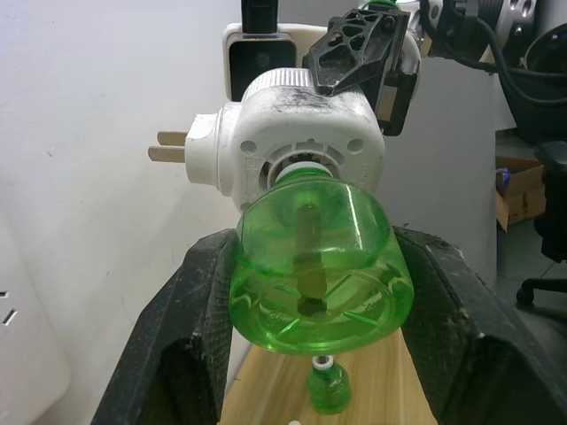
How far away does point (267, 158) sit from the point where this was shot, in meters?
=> 0.115 m
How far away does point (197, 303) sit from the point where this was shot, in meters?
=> 0.064 m
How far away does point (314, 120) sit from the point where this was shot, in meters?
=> 0.107 m
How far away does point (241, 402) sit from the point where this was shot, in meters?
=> 0.384 m
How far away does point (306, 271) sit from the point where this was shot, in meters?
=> 0.075 m
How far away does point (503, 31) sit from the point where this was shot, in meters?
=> 0.251 m
